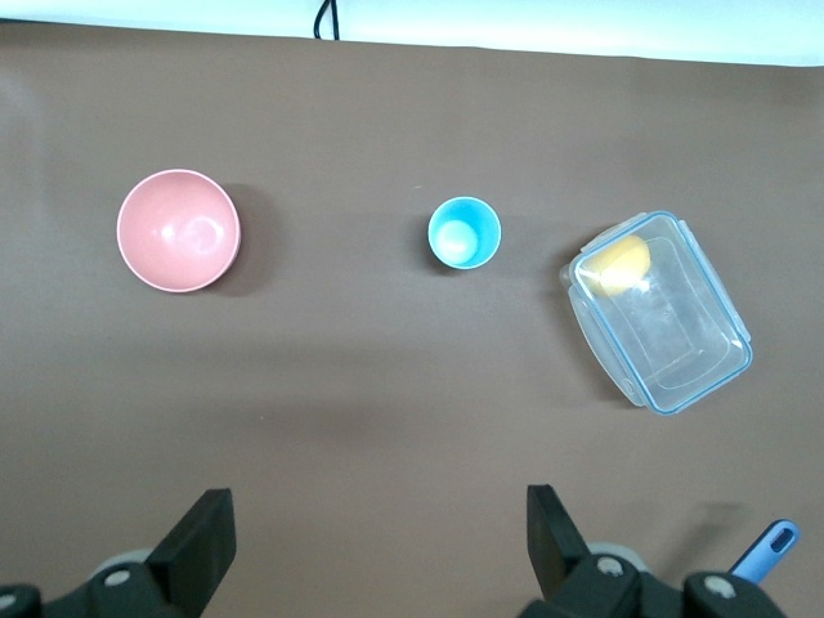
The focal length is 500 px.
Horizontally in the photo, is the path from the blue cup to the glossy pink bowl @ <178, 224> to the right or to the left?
left
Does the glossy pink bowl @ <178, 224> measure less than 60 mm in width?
no
